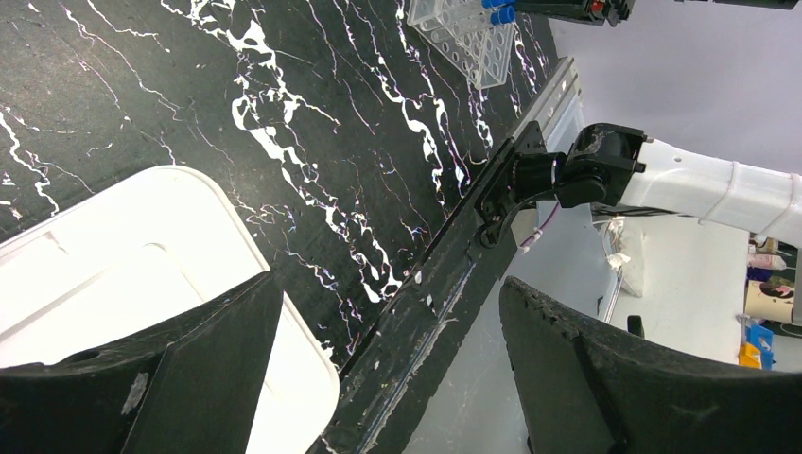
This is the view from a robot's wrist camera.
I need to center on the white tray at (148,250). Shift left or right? Left.
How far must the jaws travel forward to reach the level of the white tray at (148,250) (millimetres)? Approx. 55 mm.
